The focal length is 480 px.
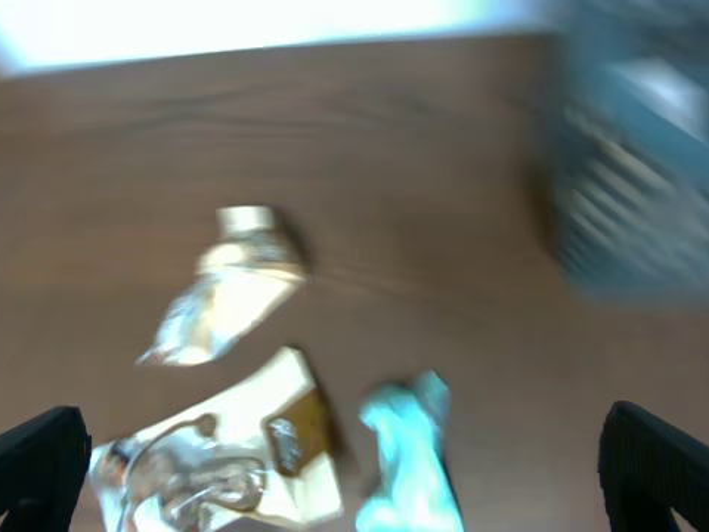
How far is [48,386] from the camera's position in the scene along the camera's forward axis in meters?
0.496

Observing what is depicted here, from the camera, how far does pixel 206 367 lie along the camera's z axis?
1.583 ft

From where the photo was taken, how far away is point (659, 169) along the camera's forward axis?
43.8 cm

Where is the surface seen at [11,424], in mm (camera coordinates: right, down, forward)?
(-372, 172, 484)

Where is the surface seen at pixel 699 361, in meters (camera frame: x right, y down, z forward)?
(0.292, 0.081, 0.432)

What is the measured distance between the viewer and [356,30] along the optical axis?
61.3 centimetres

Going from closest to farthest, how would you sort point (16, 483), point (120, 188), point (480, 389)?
point (16, 483), point (480, 389), point (120, 188)

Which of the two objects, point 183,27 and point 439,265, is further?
point 183,27

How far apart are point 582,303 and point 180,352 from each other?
379 millimetres

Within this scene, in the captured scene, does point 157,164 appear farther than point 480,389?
Yes

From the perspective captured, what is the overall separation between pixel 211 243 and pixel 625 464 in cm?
50.0

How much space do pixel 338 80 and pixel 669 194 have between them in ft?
1.241

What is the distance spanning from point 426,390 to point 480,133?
0.956ft

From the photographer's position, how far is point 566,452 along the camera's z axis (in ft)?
1.366

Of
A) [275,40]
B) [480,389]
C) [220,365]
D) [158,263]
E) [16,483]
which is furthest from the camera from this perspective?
[275,40]

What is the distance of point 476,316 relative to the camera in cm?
46.9

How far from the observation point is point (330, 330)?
1.579 feet

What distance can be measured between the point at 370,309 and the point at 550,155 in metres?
0.252

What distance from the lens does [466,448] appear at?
42.6cm

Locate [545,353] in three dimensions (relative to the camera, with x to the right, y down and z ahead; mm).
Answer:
(171, 79, 448)

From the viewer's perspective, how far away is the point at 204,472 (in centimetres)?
42.0

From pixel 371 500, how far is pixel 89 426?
0.975 ft
